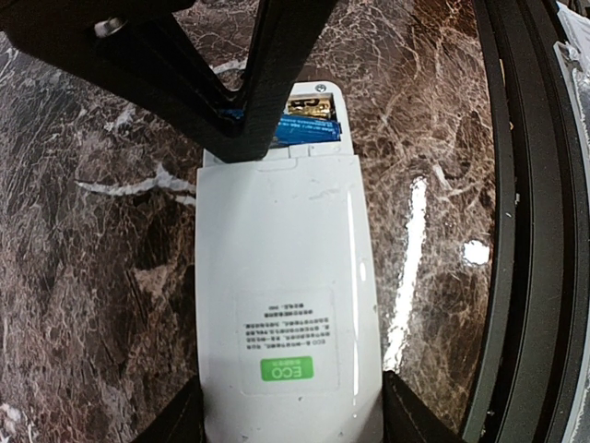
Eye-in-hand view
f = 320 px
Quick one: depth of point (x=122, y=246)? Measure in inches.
4.5
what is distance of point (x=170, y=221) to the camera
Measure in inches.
4.6
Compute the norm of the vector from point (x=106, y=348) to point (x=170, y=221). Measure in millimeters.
58
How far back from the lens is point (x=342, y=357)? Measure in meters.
0.083
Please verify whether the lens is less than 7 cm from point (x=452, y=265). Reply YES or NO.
NO
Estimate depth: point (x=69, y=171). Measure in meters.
0.126
